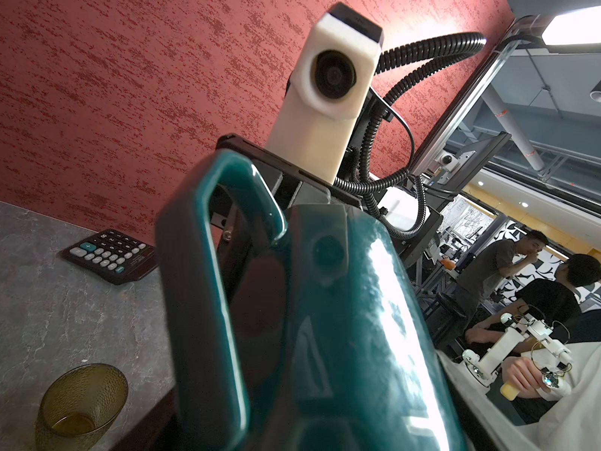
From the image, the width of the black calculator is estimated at 14.2 cm.
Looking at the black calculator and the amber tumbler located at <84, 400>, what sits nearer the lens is the amber tumbler.
